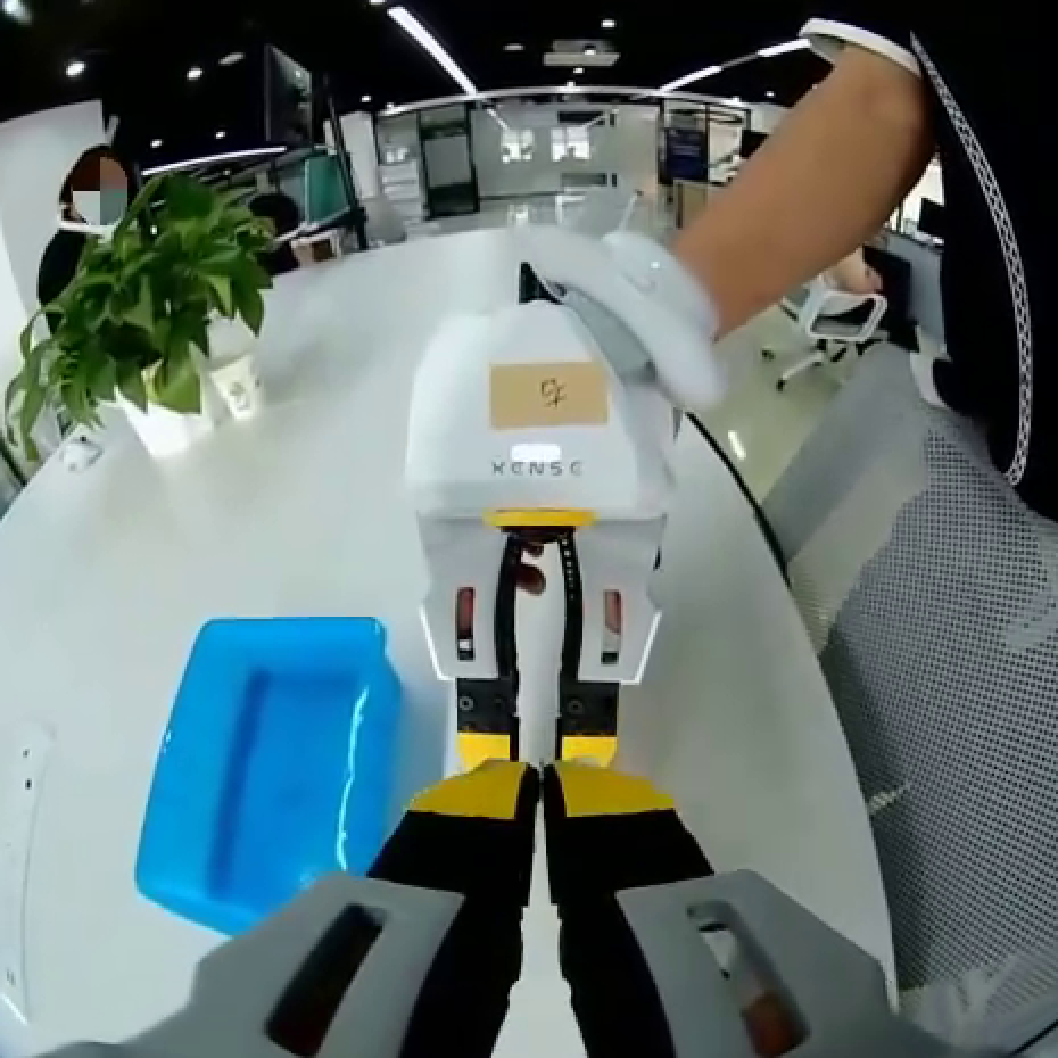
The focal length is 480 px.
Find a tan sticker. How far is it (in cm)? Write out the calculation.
Position in the image: (540, 394)
Opposite edges: (490, 397), (606, 391)
Size in pixels = √((606 − 490)² + (397 − 391)²) = 116 px
Physical size ≈ 2.4 cm
Depth = focal length × physical size ÷ size in pixels = 480 × 2.4 ÷ 116 = 9.9 cm
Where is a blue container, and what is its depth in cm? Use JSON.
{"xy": [278, 754], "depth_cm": 22.6}
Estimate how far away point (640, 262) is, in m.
0.089
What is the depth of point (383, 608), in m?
0.299
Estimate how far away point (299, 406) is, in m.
0.518
